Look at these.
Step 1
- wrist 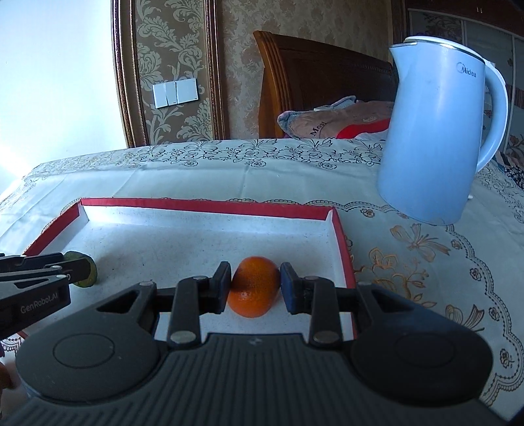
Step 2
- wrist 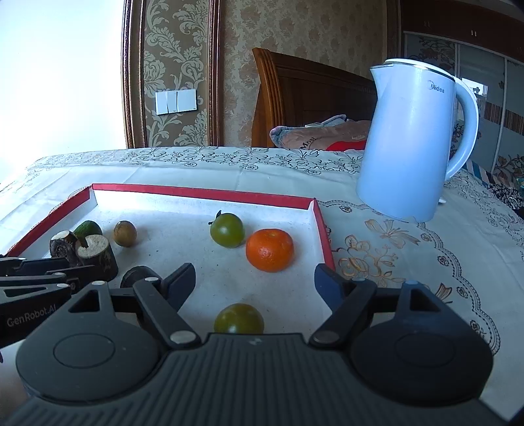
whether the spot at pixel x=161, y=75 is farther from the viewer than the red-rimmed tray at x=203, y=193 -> Yes.
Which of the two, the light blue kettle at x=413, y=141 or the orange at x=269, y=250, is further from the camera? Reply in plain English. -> Of the light blue kettle at x=413, y=141 and the orange at x=269, y=250, the more remote from the camera is the light blue kettle.
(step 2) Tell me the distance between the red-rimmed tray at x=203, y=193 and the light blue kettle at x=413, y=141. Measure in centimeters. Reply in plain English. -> The real-world distance between the red-rimmed tray at x=203, y=193 and the light blue kettle at x=413, y=141 is approximately 28.9 cm.
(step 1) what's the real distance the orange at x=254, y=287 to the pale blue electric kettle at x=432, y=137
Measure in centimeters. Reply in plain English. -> Measured point to point, the orange at x=254, y=287 and the pale blue electric kettle at x=432, y=137 are 26.1 cm apart.
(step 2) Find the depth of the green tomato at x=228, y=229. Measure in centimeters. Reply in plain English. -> Looking through the camera, the green tomato at x=228, y=229 is about 23.4 cm away.
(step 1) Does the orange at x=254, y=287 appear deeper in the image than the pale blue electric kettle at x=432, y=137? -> No.
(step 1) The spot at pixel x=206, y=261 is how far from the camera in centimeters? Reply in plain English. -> The camera sees the spot at pixel x=206, y=261 at a depth of 21.9 cm.
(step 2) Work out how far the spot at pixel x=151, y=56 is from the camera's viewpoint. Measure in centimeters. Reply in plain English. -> The spot at pixel x=151, y=56 appears at a camera distance of 70.8 cm.
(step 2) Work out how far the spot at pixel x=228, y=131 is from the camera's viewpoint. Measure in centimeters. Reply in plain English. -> As far as I can tell, the spot at pixel x=228, y=131 is 113.8 cm from the camera.
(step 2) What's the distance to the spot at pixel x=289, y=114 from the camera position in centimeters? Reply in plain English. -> The range from the camera to the spot at pixel x=289, y=114 is 117.3 cm.
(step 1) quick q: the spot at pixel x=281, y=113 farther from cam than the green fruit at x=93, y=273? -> Yes.
